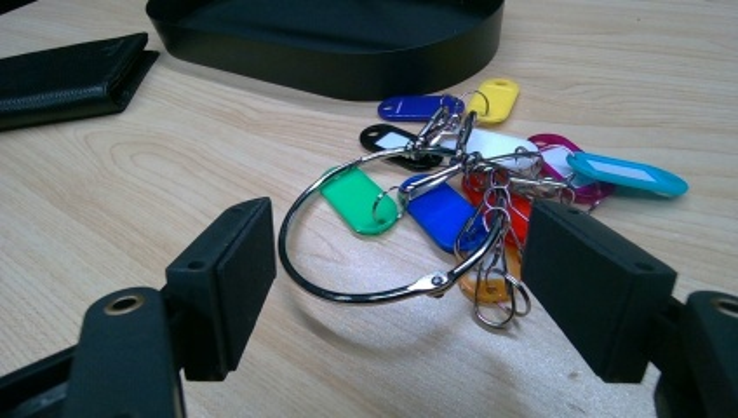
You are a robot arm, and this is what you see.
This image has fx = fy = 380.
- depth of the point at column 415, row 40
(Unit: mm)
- 267 mm.
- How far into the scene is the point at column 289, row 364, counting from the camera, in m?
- It's about 0.126 m away.
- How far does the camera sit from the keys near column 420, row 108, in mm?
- 206 mm, roughly.
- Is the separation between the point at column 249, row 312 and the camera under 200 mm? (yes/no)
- Yes
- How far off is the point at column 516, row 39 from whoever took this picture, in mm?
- The point at column 516, row 39 sits about 254 mm away.
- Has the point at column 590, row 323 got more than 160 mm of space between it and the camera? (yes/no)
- No
